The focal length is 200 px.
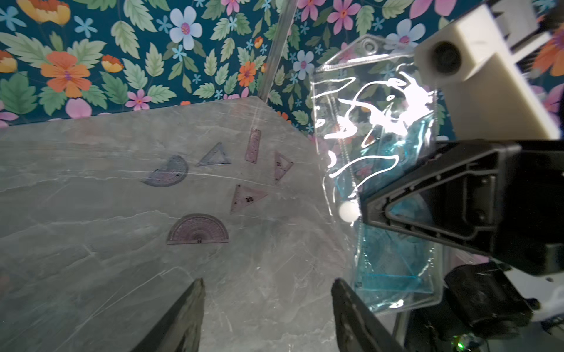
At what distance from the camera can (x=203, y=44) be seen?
21.78 inches

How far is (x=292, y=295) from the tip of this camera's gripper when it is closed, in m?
0.274

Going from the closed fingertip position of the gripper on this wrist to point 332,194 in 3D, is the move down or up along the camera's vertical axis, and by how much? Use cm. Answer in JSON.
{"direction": "up", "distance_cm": 4.0}

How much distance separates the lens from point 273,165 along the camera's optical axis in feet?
1.792

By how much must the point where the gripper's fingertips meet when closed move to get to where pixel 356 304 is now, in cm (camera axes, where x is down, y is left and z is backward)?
(-0.5, -3.1, 2.1)

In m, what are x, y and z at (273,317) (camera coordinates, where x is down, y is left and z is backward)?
(0.200, -0.002, -0.299)

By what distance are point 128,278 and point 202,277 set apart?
0.097m

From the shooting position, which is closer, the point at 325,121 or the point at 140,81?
the point at 325,121

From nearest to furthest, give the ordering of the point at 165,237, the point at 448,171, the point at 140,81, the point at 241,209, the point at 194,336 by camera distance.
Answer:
the point at 194,336 → the point at 448,171 → the point at 165,237 → the point at 241,209 → the point at 140,81

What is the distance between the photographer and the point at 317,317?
320mm

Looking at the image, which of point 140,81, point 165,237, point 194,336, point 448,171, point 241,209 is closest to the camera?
point 194,336

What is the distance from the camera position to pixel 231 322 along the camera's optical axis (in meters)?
0.277

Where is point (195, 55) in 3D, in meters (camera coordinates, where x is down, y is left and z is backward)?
(-0.321, 0.218, -0.556)

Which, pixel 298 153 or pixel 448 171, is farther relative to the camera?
pixel 298 153

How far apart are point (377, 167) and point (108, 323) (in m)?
0.332

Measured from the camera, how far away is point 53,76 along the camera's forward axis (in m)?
0.382

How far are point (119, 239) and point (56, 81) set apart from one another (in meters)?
0.345

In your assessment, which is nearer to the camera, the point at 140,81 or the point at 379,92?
the point at 379,92

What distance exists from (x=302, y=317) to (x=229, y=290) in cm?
12.3

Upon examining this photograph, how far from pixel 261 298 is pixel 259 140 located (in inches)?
16.10

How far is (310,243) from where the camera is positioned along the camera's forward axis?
415 millimetres

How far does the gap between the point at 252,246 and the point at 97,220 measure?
0.812ft

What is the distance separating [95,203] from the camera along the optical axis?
1.049ft

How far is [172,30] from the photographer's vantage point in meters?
0.482

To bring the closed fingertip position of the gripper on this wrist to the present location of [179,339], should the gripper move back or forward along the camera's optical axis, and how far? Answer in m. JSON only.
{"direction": "back", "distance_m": 0.027}

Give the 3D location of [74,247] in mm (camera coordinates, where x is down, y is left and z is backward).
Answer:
(92, 275, -272)

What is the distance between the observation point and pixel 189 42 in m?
0.524
